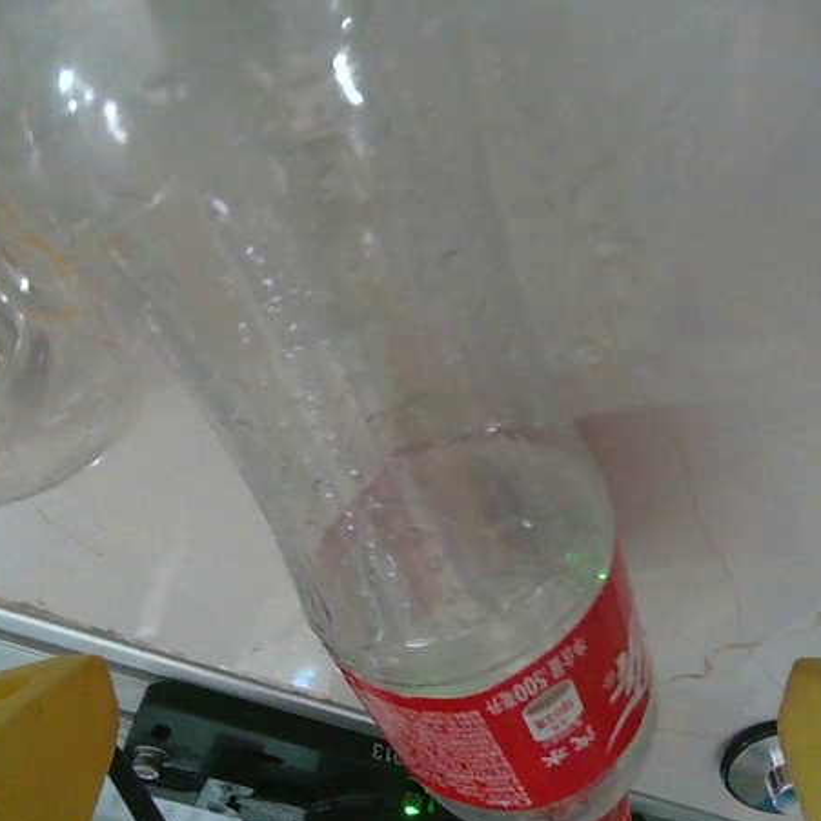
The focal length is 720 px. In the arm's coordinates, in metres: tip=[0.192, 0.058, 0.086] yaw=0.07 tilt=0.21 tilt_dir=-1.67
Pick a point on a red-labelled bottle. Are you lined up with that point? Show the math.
Red-labelled bottle: at (479, 601)
Where the gripper would land: (455, 534)
Error right in the picture ≈ 0.004 m
Error up in the picture ≈ -0.007 m
Picture right, in the arm's axes = (cos(yaw), sin(yaw)) = (cos(0.07), sin(0.07)) = (0.998, 0.070)
Picture up, in the arm's axes = (-sin(yaw), cos(yaw)) = (-0.070, 0.998)
Move = error right · picture right + error up · picture up = 0.004 · (0.998, 0.070) + (-0.007) · (-0.070, 0.998) = (0.004, -0.007) m
Target = tip + move = (0.192, 0.058) + (0.004, -0.007) = (0.196, 0.051) m
Length of the move = √(0.004² + (-0.007)²) = 0.008 m
Lined up (within 0.02 m)? 0.008 < 0.02, so yes
